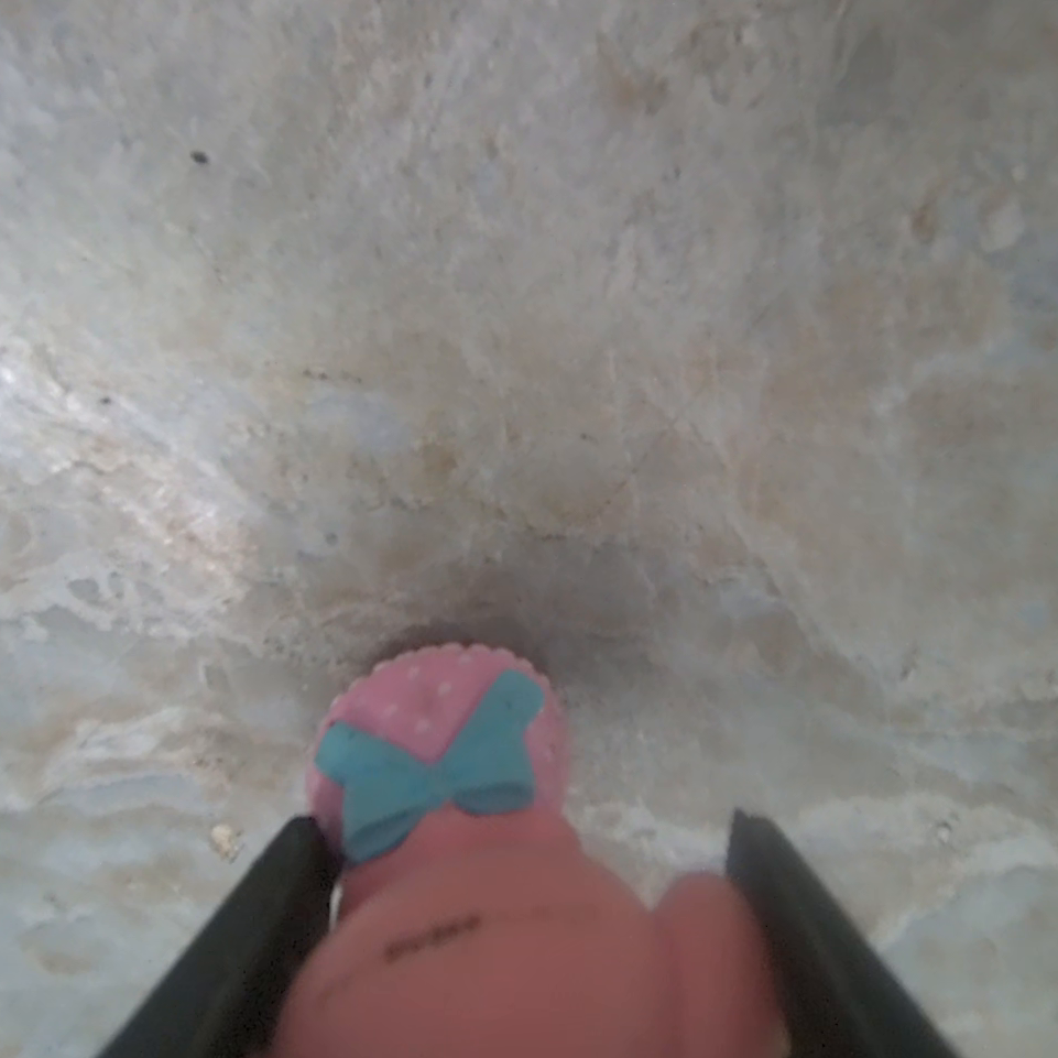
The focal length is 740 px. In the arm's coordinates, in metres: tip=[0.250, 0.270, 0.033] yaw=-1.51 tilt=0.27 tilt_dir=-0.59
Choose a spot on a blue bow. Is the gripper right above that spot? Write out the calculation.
Blue bow: pixel (444, 781)
Spot straight below the gripper: (521, 751)
Offset right in the image ≈ -0.012 m
Offset up in the image ≈ 0.015 m, after correcting for the viewing angle (in raw pixels, the point is below the landing spot)
Image right, in the arm's axes = (cos(yaw), sin(yaw)) = (cos(-1.51), sin(-1.51)) = (0.061, -0.998)
Image up, in the arm's axes = (-sin(yaw), cos(yaw)) = (0.998, 0.061)
Move = offset right × image right + offset up × image up = -0.012 × (0.061, -0.998) + 0.015 × (0.998, 0.061) = (0.014, 0.013) m
Goal = tip + move = (0.250, 0.270) + (0.014, 0.013) = (0.264, 0.283) m
Length of the move = √(0.014² + 0.013²) = 0.019 m
Lined up (within 0.02 m)? 0.019 < 0.02, so yes
